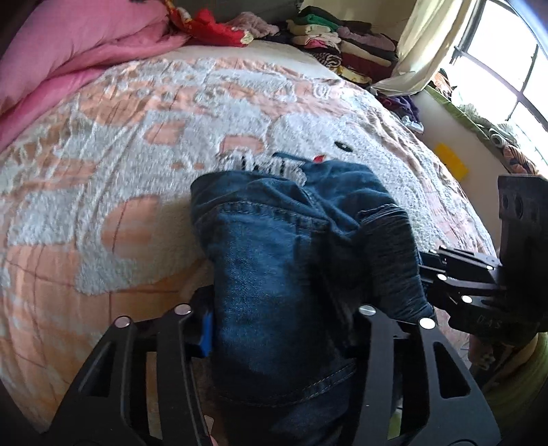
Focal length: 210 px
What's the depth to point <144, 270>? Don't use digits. five inches
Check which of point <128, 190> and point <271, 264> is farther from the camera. point <128, 190>
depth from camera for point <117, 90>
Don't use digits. nine inches
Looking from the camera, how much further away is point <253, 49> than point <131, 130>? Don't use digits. twenty-three inches
